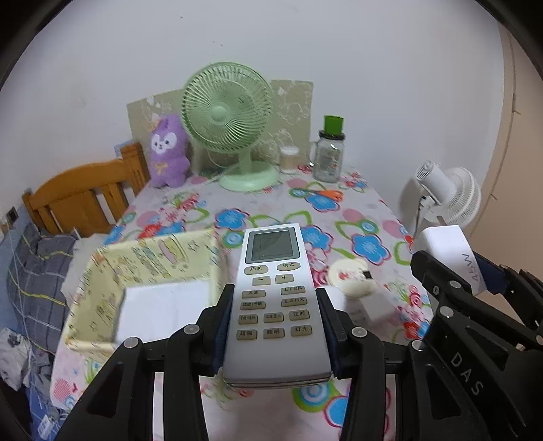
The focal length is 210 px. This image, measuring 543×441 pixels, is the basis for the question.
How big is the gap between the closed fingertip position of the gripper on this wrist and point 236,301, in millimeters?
35

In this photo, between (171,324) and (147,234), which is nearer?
(171,324)

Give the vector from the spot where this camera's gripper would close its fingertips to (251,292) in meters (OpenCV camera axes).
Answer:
(-0.011, -0.006, -0.025)

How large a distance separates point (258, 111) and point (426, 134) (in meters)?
0.684

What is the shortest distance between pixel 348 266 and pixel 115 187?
0.797 meters

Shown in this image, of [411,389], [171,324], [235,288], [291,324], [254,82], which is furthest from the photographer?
[254,82]

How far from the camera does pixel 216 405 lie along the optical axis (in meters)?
0.175

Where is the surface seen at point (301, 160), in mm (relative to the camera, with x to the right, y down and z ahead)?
(92, -254, 654)

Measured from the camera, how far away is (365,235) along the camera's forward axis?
1.283 ft

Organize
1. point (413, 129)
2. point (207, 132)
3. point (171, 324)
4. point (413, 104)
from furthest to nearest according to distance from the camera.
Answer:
point (413, 129)
point (413, 104)
point (207, 132)
point (171, 324)

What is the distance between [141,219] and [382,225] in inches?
22.36

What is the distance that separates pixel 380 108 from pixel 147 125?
765 millimetres

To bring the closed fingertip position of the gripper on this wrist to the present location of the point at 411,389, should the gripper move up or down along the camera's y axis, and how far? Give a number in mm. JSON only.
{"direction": "down", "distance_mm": 17}

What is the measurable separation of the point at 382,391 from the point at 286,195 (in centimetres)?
48.3

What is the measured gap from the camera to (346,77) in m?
0.469

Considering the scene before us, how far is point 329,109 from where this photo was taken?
546 mm

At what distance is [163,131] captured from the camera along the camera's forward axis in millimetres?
492

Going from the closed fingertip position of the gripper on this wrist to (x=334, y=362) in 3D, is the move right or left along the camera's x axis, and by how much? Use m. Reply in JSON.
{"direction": "right", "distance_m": 0.024}

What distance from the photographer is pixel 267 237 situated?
148mm

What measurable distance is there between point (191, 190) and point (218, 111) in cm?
25.4

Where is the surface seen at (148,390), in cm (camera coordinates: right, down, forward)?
(-4.7, 5.8, 5.2)

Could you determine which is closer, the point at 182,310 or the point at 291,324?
the point at 291,324

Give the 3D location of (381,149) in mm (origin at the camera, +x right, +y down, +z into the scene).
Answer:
(392, -319, 634)

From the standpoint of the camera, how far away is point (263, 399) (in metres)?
0.184

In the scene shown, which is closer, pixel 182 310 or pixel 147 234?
pixel 182 310

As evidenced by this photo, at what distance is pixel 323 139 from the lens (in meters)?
0.494

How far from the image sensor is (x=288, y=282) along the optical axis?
10.9 cm
